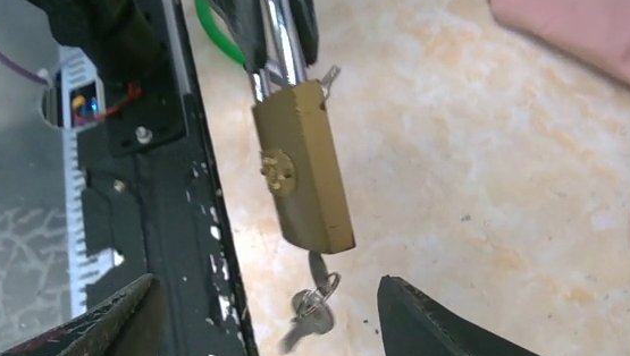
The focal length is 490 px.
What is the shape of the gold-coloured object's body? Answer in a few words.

A rectangular block

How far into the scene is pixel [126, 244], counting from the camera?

37.9 cm

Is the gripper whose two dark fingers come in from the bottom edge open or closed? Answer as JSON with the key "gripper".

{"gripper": "open"}

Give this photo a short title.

Brass padlock with hanging keys

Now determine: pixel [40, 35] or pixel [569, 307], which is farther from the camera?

pixel [40, 35]

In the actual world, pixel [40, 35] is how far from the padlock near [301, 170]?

50.3 cm

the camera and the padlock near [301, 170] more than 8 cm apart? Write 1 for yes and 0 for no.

1

